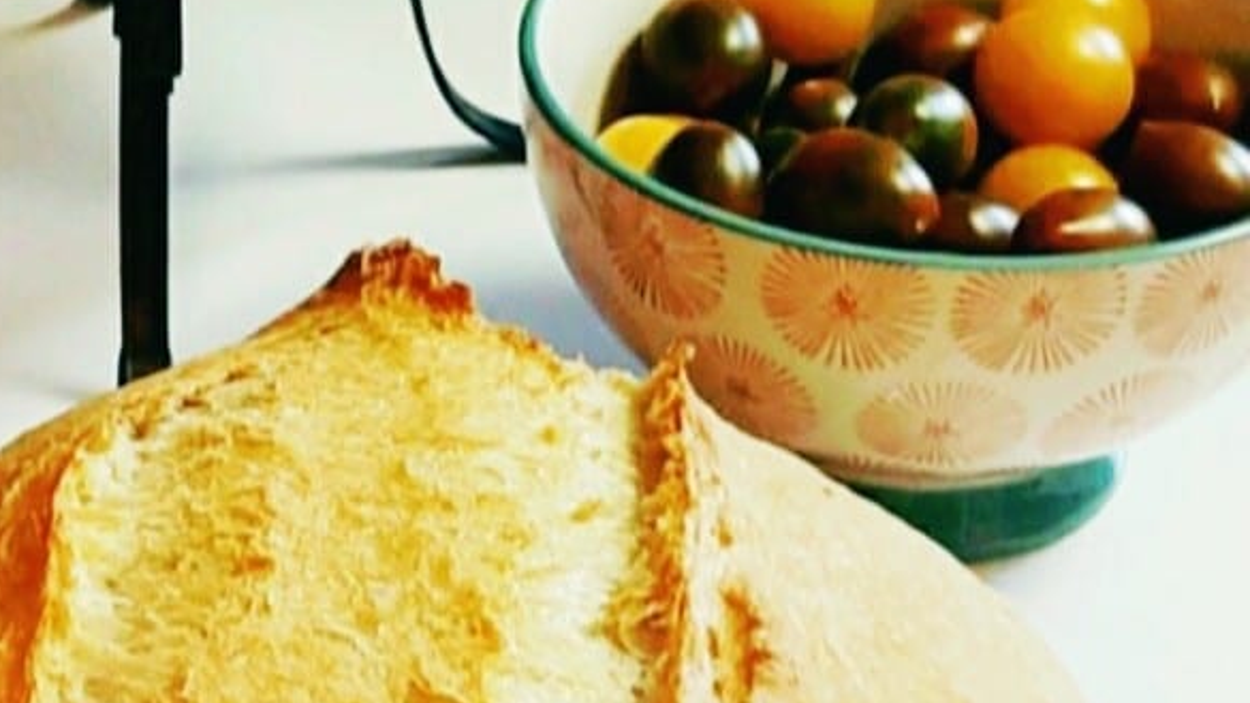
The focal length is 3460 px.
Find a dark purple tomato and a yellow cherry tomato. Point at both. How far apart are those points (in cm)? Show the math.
Dark purple tomato: pixel (853, 189), depth ≈ 71.5 cm
Yellow cherry tomato: pixel (1052, 77), depth ≈ 75.4 cm
Difference in the image plane ≈ 5.7 cm
Depth difference = 75.4 − 71.5 = 3.9 cm
Straight-line distance = √(difference in the image plane² + depth difference²) = √(5.7² + 3.9²) = 6.9 cm
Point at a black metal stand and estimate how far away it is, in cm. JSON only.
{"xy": [144, 105], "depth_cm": 76.3}
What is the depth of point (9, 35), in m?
0.940
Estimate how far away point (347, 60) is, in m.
0.939
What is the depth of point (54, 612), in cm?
58.9
